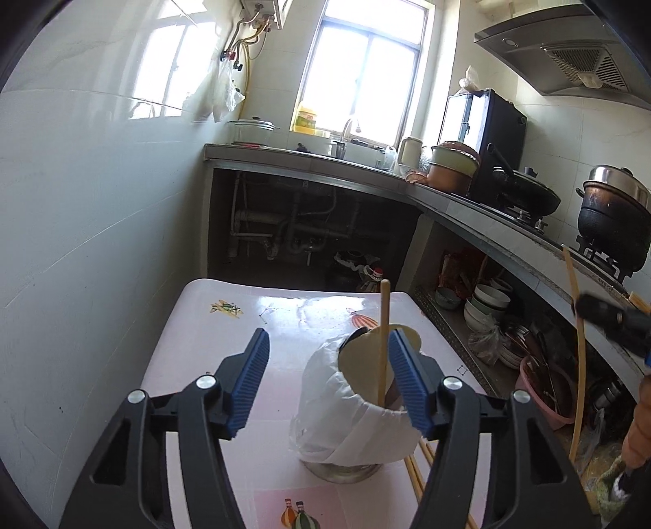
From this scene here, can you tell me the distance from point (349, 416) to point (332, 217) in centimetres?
135.3

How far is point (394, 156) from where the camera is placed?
1.438 meters

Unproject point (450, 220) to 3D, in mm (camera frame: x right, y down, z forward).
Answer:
(414, -178, 744)

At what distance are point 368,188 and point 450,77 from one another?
39.99 inches

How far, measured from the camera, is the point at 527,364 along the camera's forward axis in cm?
48.6

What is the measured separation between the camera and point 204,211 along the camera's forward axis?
3.484ft

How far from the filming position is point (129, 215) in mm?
478

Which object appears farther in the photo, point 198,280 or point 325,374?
point 198,280

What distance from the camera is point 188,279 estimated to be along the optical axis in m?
1.026

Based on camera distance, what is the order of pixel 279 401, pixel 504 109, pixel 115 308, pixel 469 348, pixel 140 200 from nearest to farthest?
pixel 279 401, pixel 115 308, pixel 140 200, pixel 469 348, pixel 504 109

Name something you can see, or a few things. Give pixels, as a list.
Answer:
- kitchen window [362, 77]
- tiled wall [81, 183]

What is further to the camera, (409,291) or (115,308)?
(409,291)

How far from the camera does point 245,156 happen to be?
3.113ft

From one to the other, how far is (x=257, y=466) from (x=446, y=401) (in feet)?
0.872

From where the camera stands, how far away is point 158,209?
0.638 metres

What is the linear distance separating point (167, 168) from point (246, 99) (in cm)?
94.6

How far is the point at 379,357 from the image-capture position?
0.213 metres

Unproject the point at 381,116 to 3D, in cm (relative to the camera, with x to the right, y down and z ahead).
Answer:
(39.8, -111.7, 149.1)
